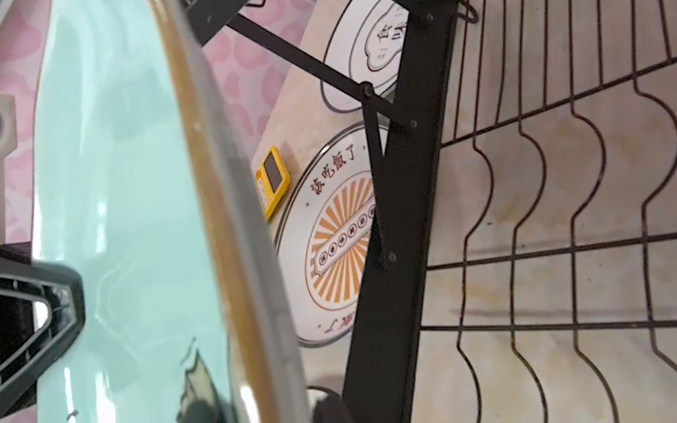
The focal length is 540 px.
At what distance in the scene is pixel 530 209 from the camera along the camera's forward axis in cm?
34.0

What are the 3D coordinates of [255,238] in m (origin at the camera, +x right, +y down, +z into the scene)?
(-0.012, 0.003, 0.077)

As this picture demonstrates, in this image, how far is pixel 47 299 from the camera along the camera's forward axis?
19.0 cm

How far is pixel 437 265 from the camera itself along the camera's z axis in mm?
381

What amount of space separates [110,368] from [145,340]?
33 mm

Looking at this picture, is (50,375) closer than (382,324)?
Yes

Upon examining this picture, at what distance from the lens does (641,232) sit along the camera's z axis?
290mm

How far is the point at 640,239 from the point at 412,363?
147 mm

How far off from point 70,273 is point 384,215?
22.3cm

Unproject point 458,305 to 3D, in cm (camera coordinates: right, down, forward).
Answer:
(7.0, 5.1, 36.0)

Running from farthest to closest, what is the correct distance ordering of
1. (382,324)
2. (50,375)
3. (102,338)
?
(382,324), (50,375), (102,338)

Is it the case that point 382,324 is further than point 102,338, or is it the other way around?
point 382,324

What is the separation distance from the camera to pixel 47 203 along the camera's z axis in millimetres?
198

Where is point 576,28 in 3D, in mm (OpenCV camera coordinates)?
(150, -112, 360)

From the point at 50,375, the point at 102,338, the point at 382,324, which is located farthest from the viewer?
the point at 382,324

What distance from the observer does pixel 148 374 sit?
0.157 meters

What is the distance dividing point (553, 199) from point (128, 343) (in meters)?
0.254

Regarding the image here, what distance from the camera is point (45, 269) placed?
19.3cm

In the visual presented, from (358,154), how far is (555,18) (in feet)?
0.708

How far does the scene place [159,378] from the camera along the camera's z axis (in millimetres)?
151

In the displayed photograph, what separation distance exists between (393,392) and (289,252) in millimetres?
238

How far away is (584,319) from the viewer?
0.985 feet
